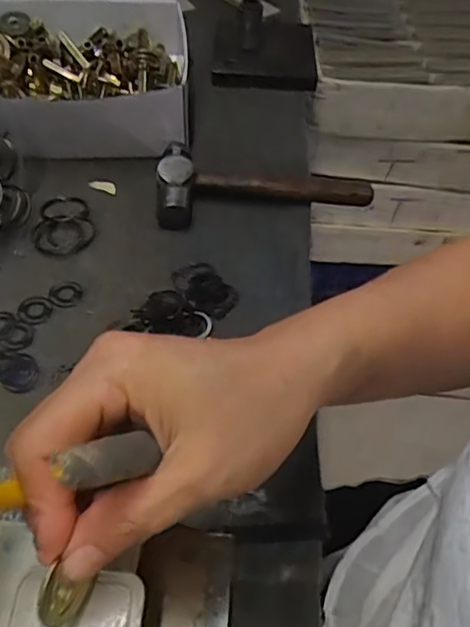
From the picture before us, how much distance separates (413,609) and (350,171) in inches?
29.90

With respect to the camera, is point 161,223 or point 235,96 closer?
point 161,223

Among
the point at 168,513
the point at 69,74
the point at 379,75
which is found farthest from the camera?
the point at 379,75

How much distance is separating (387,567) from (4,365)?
248mm

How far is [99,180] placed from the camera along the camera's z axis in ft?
1.509

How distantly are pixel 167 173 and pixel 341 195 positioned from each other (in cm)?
13.2

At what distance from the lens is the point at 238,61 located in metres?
0.557

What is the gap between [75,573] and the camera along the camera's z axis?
0.196m

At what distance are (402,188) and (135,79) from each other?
1.858ft

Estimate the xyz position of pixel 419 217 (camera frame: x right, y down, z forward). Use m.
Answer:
(0.304, -0.160, 0.991)

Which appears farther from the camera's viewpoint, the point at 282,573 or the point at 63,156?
the point at 63,156

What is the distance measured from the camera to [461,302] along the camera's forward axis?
29.1cm

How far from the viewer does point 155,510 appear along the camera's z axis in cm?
19.4

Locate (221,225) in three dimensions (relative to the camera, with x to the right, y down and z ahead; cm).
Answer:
(-1.0, -6.6, 44.2)

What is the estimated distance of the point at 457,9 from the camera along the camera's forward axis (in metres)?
0.936

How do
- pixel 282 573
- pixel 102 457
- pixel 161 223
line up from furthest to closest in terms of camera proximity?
pixel 161 223
pixel 282 573
pixel 102 457

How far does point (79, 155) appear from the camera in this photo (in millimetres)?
473

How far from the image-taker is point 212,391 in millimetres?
196

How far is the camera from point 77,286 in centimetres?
40.0

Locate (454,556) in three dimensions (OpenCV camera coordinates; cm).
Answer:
(7.8, 8.7, 21.3)

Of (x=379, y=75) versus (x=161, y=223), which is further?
(x=379, y=75)

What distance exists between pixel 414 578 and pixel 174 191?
292 millimetres

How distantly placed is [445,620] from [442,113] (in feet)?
2.557
